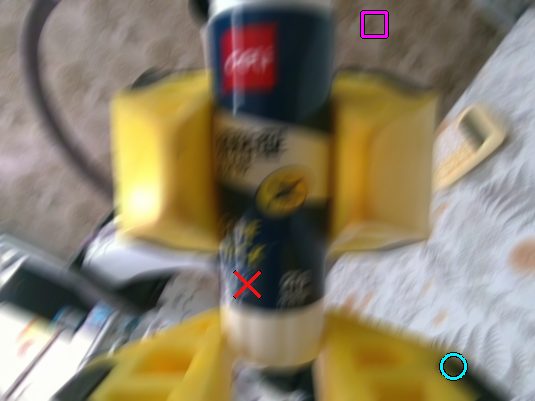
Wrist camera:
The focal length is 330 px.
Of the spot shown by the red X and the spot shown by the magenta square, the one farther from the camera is the spot shown by the magenta square.
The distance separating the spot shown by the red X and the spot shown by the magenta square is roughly 76.5 centimetres.
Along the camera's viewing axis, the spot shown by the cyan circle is 6.0 centimetres out.
